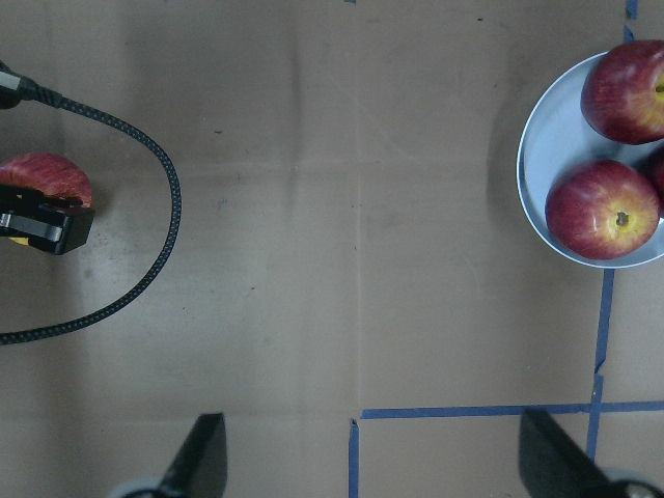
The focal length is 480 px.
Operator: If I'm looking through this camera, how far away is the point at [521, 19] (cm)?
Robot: 40.3 cm
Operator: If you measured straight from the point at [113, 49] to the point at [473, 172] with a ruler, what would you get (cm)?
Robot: 32.5 cm
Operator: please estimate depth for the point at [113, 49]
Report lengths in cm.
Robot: 40.2 cm
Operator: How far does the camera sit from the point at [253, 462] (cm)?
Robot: 48.0 cm
